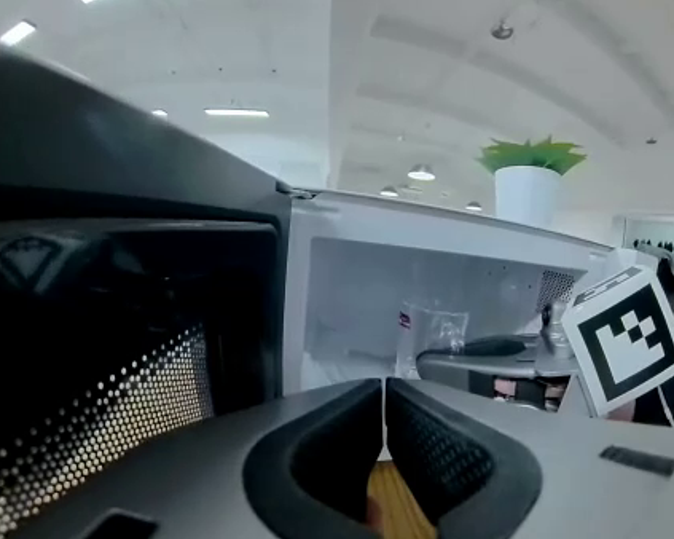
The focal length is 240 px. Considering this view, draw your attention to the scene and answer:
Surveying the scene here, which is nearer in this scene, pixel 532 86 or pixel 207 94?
pixel 532 86

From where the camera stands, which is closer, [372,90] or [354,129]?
[372,90]

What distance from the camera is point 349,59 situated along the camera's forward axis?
152.2cm

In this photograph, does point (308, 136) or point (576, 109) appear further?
point (308, 136)

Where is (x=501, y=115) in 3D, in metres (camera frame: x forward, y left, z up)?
(3.802, -3.347, 3.317)

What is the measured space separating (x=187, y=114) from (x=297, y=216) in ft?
23.362

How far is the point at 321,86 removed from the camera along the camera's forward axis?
4.295 m

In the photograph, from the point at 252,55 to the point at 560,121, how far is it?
6247 millimetres

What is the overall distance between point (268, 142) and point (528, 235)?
6.409m

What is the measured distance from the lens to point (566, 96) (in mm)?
2492

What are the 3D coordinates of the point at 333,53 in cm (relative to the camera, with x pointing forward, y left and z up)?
(138.0, 8.7, 153.0)

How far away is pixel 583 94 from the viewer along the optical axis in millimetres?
2231

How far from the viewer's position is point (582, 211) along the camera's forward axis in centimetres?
443.5

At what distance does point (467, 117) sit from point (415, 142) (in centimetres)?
164.6

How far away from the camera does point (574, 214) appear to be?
464.9 cm

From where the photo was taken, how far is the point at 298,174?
5972mm

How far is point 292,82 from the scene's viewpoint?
425.8 centimetres

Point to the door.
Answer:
[66,383]
